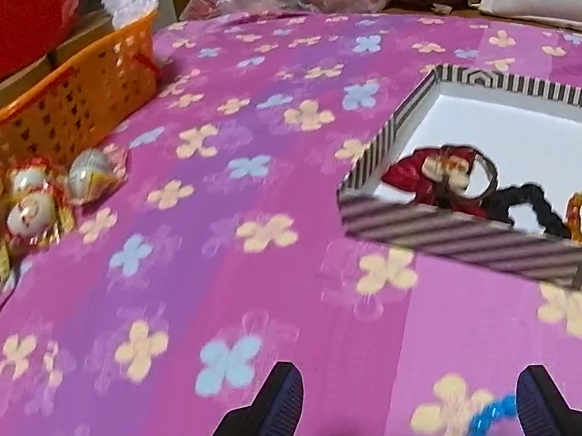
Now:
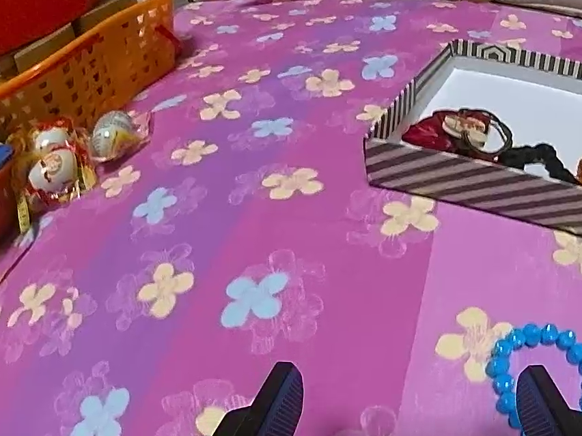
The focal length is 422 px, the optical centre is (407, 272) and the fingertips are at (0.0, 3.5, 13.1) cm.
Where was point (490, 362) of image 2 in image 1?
out of view
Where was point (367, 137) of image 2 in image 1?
[341, 187]
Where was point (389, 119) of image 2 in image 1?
[366, 164]
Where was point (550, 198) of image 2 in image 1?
[535, 252]
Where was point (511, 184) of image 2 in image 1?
[494, 238]
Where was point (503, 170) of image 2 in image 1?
[485, 224]
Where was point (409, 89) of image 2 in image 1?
[388, 127]
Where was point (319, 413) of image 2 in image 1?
out of view
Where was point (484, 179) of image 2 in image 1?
[466, 233]
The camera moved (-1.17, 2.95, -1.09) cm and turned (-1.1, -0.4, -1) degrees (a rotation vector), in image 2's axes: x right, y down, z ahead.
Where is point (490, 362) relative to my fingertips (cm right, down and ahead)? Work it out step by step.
Match in image 1: out of view, so can't triangulate
Depth ≈ 19.1 cm
Right of the camera ≈ 3.9 cm
Down from the camera ≈ 4.2 cm
From the fingertips = (right, down, depth) − fingertips = (3.9, 4.2, 19.1) − (0.0, 3.5, 13.1) = (3.9, 0.7, 6.0) cm
Would the fingertips close on that exact spot? no
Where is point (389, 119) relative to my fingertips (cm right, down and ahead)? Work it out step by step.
Match in image 1: (366, 164)
Lens distortion: too large to triangulate
Depth ≈ 28.3 cm
Right of the camera ≈ -1.2 cm
Down from the camera ≈ -10.8 cm
From the fingertips = (right, down, depth) − fingertips = (-1.2, -10.8, 28.3) − (0.0, 3.5, 13.1) = (-1.2, -14.3, 15.2) cm
Would the fingertips close on that exact spot? no
